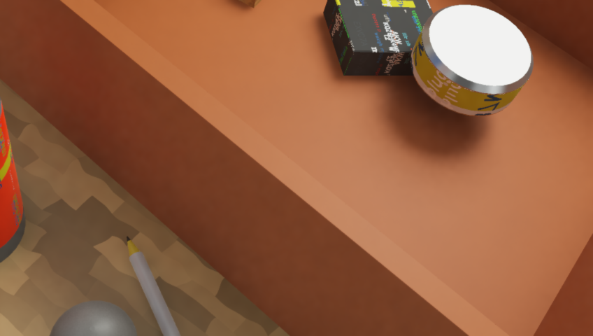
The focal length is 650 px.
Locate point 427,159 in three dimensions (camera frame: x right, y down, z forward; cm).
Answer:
(9.7, -0.6, 48.1)

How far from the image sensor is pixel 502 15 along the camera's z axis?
60.5 cm

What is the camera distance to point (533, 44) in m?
0.590

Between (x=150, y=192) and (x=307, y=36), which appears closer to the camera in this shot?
(x=150, y=192)

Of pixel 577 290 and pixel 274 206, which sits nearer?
pixel 274 206

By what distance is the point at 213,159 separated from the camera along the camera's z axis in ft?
1.054

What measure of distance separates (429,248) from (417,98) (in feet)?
0.444

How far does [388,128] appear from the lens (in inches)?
19.27

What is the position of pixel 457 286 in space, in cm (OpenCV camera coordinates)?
(10.5, 7.7, 42.3)

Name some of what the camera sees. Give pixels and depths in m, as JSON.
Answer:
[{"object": "box", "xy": [375, 34], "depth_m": 0.505}, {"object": "can", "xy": [471, 60], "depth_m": 0.461}]

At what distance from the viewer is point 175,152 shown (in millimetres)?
342

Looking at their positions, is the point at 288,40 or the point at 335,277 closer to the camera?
the point at 335,277

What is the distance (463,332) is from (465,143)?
250 millimetres

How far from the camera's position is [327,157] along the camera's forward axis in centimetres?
46.0

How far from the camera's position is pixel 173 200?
1.236 ft

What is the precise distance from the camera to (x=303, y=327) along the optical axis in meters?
0.364

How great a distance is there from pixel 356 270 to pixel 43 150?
0.230 m

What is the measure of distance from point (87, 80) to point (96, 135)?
45mm
